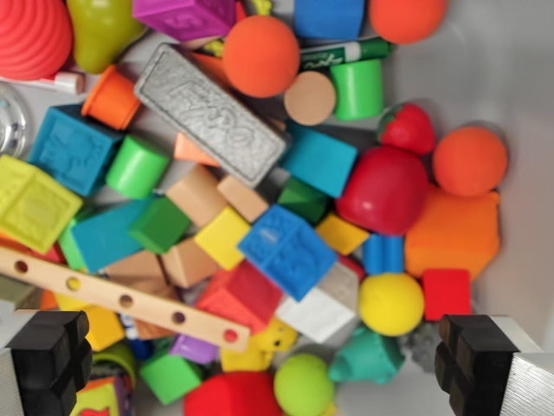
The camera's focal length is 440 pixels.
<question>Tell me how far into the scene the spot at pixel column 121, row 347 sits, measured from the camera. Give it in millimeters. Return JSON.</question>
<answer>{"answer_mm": 454}</answer>
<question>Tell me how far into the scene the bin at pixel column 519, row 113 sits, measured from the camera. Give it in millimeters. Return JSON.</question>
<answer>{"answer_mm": 382}</answer>
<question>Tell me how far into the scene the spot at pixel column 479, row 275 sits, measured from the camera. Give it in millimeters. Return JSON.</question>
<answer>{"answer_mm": 433}</answer>
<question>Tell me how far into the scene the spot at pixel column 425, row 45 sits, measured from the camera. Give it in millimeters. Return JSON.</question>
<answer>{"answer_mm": 394}</answer>
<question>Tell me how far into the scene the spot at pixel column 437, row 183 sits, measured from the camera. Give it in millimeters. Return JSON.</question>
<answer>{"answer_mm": 420}</answer>
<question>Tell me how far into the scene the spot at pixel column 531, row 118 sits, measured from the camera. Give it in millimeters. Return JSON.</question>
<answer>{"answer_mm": 365}</answer>
